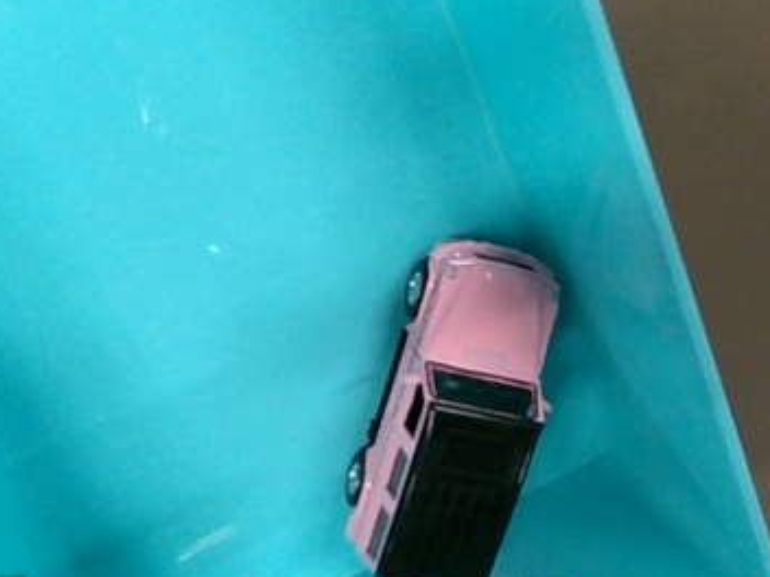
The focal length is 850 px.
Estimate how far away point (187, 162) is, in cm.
31.0
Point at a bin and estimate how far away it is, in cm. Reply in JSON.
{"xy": [77, 204], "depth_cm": 30.7}
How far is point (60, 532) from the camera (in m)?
0.330
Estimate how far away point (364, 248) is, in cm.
32.9
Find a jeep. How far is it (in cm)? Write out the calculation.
Position in the image: (458, 409)
Endpoints: (384, 396), (536, 444)
Span in pixels = √((536 - 384)² + (444 - 396)²) = 159 px
True span ≈ 5.7 cm
Depth = focal length × true span / span in pixels = 850 × 5.7 / 159 = 30.5 cm
